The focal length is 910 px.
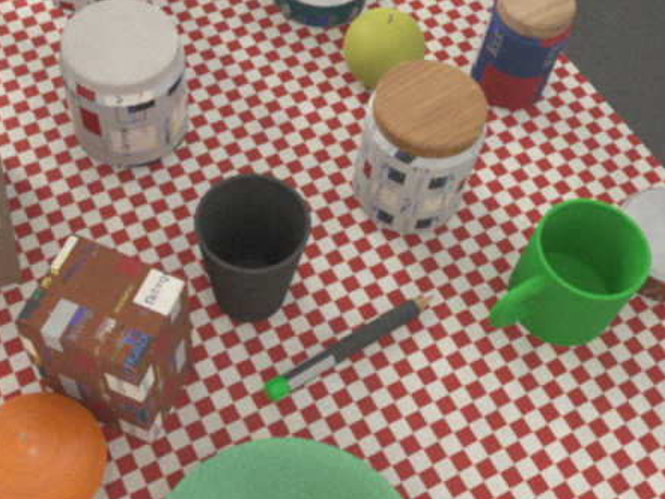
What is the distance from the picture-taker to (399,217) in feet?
2.202

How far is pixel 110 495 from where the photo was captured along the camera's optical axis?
0.578m

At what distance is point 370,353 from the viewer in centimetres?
64.4

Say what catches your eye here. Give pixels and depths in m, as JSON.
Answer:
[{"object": "jar", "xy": [419, 145], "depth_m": 0.601}, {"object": "mug", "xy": [583, 260], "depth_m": 0.692}]

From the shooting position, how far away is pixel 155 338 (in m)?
0.502

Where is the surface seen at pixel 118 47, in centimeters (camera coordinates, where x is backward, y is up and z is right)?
(-62.9, 14.2, -15.0)

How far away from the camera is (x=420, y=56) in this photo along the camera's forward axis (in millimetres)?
730

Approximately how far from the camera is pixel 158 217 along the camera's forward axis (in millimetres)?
682

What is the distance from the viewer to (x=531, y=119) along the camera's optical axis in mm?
763

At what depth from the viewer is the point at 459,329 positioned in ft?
2.165
